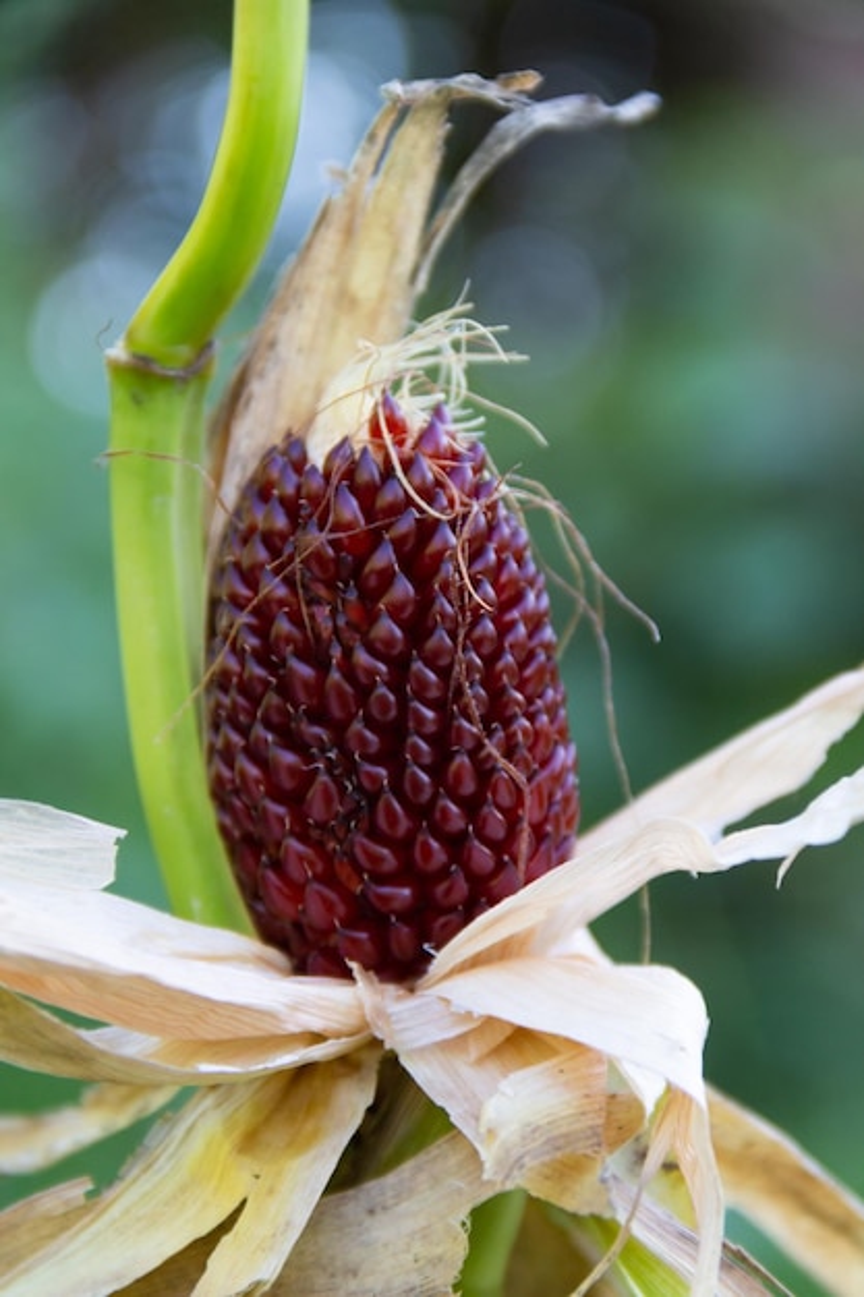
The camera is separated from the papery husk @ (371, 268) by 9 inches.
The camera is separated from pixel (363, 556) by 8 inches.
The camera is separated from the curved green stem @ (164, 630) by 9 inches.
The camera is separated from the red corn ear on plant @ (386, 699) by 8 inches.
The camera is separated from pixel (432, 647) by 8 inches.
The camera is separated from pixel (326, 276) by 9 inches.
